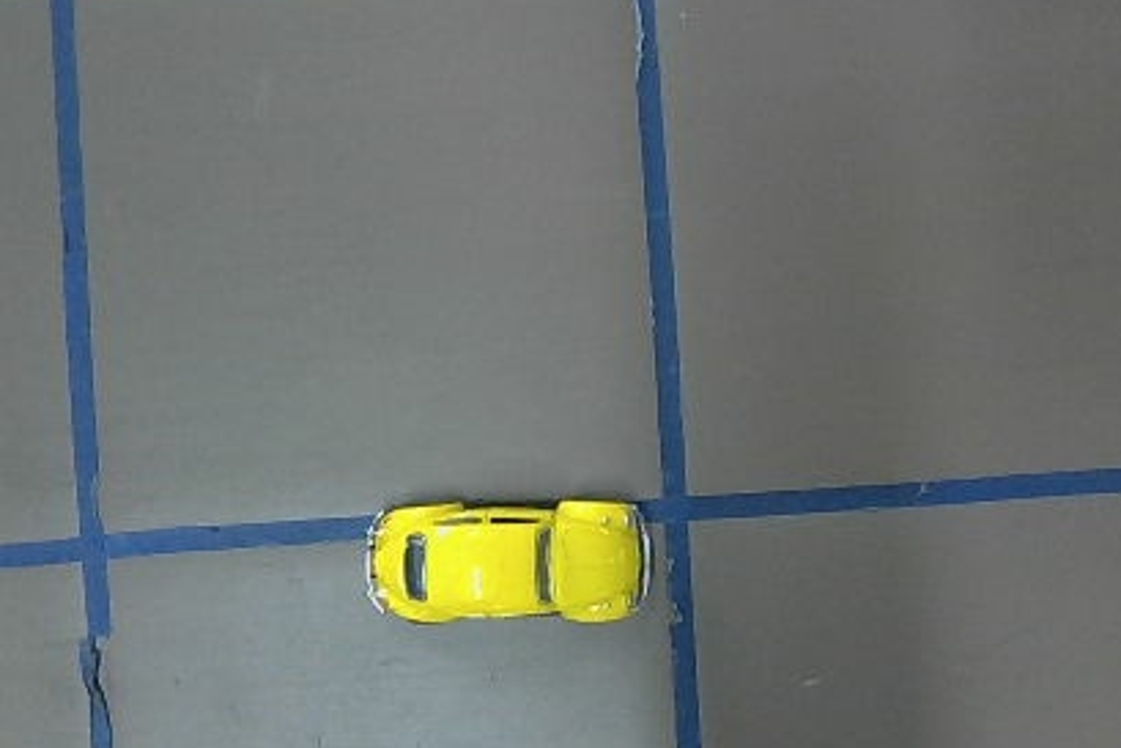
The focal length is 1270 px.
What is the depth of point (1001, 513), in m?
0.52
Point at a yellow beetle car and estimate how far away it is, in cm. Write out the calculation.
Position in the image: (445, 560)
Opposite edges: (368, 563), (648, 563)
Size in pixels = 648 − 368 = 280 px
Actual size ≈ 11.0 cm
Depth = focal length × actual size / size in pixels = 1270 × 11.0 / 280 = 49.9 cm
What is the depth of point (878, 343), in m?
0.52
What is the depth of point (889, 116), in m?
0.52
